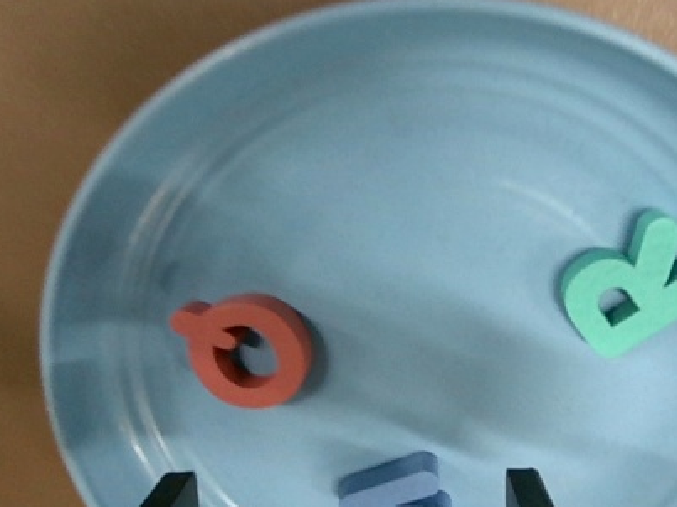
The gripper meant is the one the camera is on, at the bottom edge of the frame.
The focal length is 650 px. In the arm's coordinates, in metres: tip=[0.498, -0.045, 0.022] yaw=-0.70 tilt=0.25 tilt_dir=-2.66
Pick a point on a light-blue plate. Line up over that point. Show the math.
Light-blue plate: pixel (440, 167)
Spot straight below the gripper: (364, 433)
Error right in the image ≈ 0.021 m
Error up in the image ≈ 0.078 m
Image right, in the arm's axes = (cos(yaw), sin(yaw)) = (cos(-0.70), sin(-0.70)) = (0.765, -0.644)
Image up, in the arm's axes = (-sin(yaw), cos(yaw)) = (0.644, 0.765)
Move = error right * image right + error up * image up = 0.021 * (0.765, -0.644) + 0.078 * (0.644, 0.765) = (0.066, 0.046) m
New position = tip + move = (0.498, -0.045) + (0.066, 0.046) = (0.564, 0.001) m
Length of the move = sqrt(0.066^2 + 0.046^2) = 0.080 m
Lined up before moving (within 0.02 m)? 0.080 >= 0.02, so no
